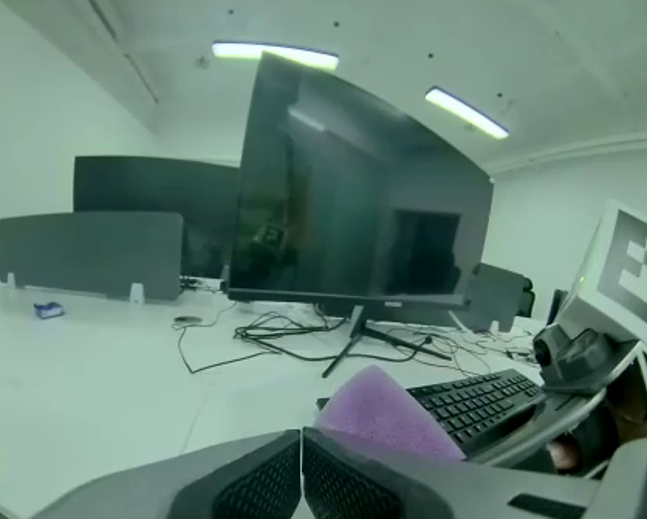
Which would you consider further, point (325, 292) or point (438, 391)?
point (325, 292)

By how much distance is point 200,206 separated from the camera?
776mm

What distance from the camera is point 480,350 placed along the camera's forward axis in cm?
57.1

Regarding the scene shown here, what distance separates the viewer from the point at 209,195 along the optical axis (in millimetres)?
782

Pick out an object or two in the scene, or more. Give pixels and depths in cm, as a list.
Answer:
- cloth (387,414): 9.9 cm

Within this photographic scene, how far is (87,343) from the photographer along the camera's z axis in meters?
0.27

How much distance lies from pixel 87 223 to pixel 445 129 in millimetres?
4196

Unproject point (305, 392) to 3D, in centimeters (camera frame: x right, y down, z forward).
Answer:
(-2.1, 17.5, 27.5)

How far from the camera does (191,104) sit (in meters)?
3.02

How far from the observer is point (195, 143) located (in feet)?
10.15

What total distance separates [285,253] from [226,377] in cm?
19.7

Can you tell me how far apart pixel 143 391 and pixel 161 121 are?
423.9 cm

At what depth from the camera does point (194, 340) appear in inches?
14.81

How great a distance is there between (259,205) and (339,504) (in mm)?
319

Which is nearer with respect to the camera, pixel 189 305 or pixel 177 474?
pixel 177 474

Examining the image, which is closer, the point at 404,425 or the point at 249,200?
the point at 404,425

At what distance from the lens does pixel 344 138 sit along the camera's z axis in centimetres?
36.4

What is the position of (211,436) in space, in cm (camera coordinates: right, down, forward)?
(-10.6, 16.5, 16.5)
